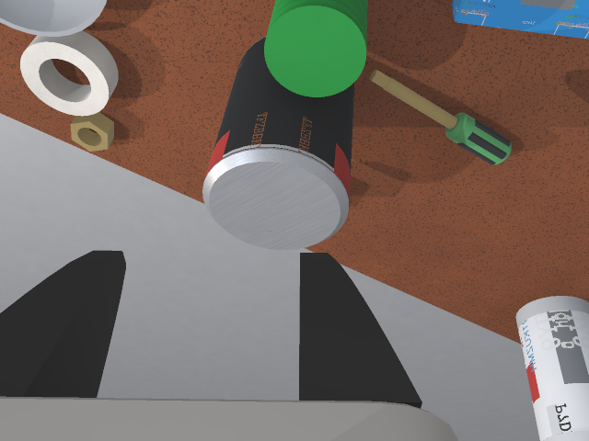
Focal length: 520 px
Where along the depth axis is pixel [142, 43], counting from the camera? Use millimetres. 319 mm
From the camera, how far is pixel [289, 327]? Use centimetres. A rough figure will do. 228 cm
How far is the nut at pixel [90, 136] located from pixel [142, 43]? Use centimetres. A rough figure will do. 9 cm
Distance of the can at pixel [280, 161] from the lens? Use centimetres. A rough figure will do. 23 cm
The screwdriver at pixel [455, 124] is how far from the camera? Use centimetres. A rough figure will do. 33 cm
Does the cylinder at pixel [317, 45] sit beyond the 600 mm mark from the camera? no
